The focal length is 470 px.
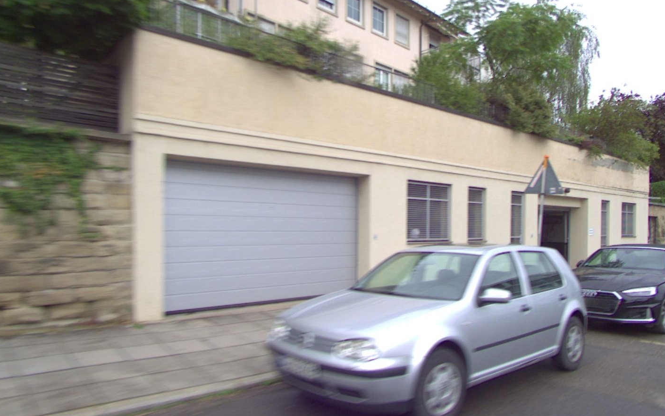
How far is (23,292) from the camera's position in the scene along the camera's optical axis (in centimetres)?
583

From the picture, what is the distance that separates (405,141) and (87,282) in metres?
6.92

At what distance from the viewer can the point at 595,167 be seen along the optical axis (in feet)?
56.5

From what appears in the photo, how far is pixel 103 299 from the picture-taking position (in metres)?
6.46

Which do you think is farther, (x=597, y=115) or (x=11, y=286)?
(x=597, y=115)

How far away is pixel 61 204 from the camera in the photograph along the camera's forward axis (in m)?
6.27

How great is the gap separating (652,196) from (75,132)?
23.3 meters

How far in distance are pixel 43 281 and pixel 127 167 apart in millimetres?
1863

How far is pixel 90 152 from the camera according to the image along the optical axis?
6552 millimetres

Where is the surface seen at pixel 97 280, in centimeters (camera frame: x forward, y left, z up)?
(640, 324, -96)

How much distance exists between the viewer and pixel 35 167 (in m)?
6.11

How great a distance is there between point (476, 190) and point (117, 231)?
9.59 meters

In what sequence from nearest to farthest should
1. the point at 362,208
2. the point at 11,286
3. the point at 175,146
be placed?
the point at 11,286 < the point at 175,146 < the point at 362,208

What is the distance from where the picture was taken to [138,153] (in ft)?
22.5

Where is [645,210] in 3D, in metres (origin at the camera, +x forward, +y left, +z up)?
(20.62, -13.77, -0.14)

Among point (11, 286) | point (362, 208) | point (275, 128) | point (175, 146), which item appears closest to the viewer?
point (11, 286)

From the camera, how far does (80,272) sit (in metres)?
6.28

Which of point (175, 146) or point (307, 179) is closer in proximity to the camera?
point (175, 146)

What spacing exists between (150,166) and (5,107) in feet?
6.31

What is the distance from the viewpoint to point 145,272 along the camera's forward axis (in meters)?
6.86

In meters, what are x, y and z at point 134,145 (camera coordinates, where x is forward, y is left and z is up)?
(6.88, 2.89, 0.88)

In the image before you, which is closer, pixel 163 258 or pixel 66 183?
pixel 66 183

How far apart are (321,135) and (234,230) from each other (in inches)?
94.8
